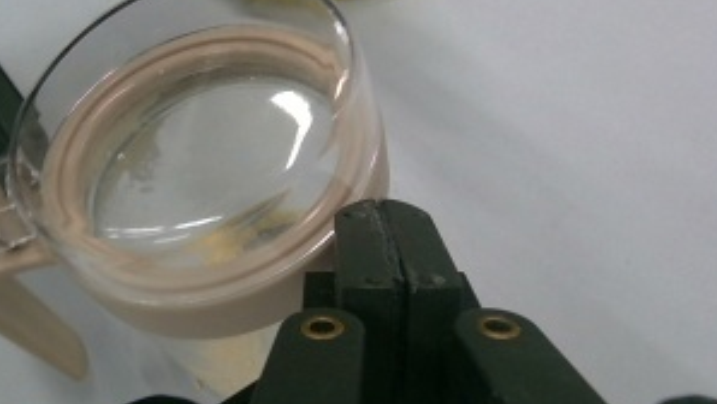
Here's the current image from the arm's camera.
Q: Find the distance between the surface at (465, 236) and the camera. A rough figure will do.
A: 20 centimeters
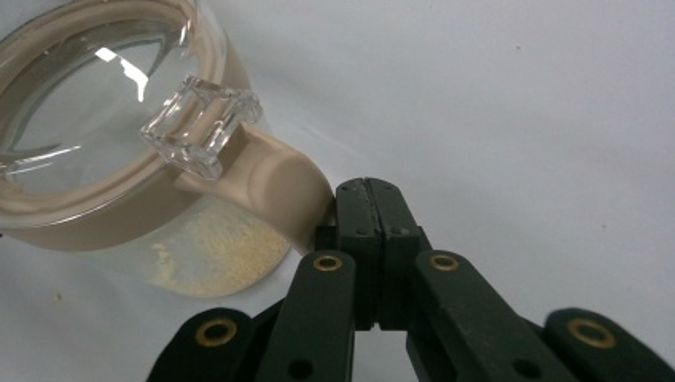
Q: Find the distance between the surface at (597, 293) and the camera. A rough figure will do.
A: 13 centimeters
